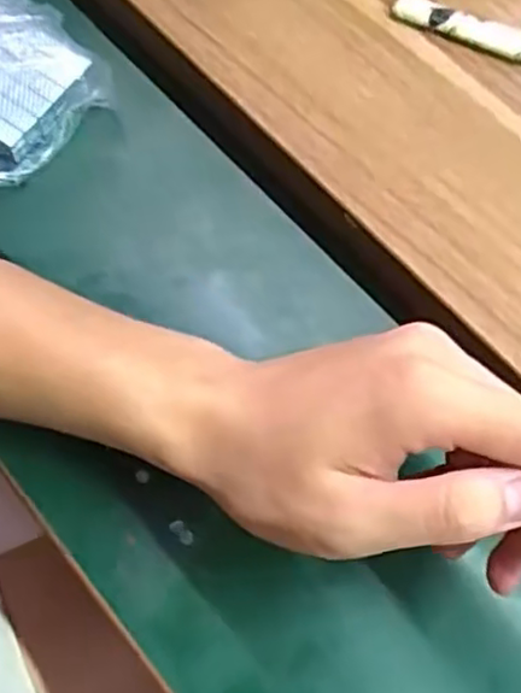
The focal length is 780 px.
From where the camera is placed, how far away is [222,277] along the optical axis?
0.356 metres

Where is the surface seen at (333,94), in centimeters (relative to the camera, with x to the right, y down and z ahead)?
(3.2, -11.4, 36.2)

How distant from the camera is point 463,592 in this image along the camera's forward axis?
30.8 centimetres

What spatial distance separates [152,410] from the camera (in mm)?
267

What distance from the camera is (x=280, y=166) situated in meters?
0.363

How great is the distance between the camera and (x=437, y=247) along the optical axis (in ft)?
1.113

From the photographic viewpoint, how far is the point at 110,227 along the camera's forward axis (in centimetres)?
36.7

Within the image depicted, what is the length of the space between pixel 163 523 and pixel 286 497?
90 mm

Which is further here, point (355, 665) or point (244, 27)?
point (244, 27)

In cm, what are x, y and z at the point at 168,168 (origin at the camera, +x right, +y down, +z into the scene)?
(-4.4, -8.5, 37.3)

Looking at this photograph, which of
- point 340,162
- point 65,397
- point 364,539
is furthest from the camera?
point 340,162

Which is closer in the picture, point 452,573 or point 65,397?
point 65,397

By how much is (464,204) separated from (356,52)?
0.299 ft

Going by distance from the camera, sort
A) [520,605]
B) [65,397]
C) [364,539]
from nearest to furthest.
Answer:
1. [364,539]
2. [65,397]
3. [520,605]

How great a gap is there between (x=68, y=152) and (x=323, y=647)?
0.834 ft

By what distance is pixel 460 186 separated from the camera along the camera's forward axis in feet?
1.150

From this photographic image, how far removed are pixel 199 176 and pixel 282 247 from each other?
54 millimetres

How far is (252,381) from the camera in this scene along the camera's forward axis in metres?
0.266

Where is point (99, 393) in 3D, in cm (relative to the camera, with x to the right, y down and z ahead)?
(-5.7, 1.7, 27.1)

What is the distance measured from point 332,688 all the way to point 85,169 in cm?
25.7

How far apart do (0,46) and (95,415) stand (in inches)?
7.86

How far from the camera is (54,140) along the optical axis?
0.377 m

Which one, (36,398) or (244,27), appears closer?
(36,398)
